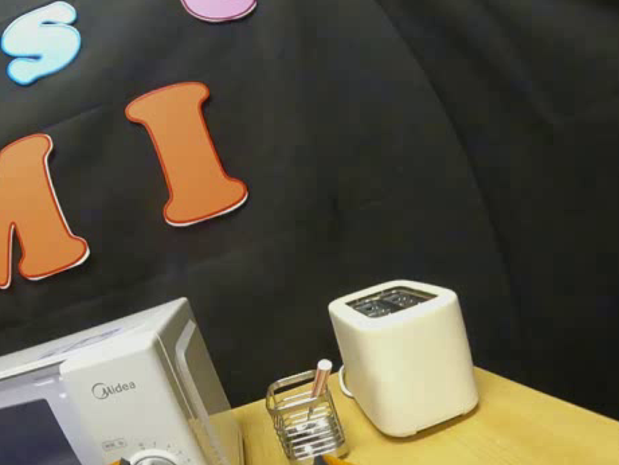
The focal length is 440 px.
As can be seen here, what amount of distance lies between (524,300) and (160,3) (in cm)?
100.1

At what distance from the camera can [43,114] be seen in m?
0.689

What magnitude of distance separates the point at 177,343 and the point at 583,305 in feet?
2.243

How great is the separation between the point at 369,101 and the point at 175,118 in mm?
377

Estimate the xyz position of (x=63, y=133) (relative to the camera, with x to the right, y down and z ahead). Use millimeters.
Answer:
(-446, -224, 692)

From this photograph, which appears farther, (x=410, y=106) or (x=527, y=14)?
(x=410, y=106)

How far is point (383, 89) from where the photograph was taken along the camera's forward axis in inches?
32.41

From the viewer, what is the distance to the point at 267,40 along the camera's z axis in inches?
31.41

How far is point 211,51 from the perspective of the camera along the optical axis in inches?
30.44

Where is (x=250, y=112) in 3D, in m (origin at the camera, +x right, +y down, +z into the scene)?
(-0.102, -0.257, 0.775)

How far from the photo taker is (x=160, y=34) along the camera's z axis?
755 millimetres

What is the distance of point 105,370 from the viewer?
25.9cm

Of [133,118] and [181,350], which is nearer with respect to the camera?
[181,350]

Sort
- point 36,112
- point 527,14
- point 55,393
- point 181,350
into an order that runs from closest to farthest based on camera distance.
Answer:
point 55,393, point 181,350, point 527,14, point 36,112

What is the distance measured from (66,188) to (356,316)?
57.7 cm

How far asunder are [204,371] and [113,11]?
33.06 inches

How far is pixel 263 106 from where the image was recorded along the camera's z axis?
781 millimetres

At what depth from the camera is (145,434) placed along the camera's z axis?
26.0 centimetres

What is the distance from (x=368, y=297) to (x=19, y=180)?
0.659 metres

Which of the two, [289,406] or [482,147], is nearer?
[289,406]

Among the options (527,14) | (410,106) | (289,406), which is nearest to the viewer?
(289,406)

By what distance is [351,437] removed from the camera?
1.526 feet

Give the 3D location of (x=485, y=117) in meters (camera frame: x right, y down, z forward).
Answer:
(0.348, -0.253, 0.757)
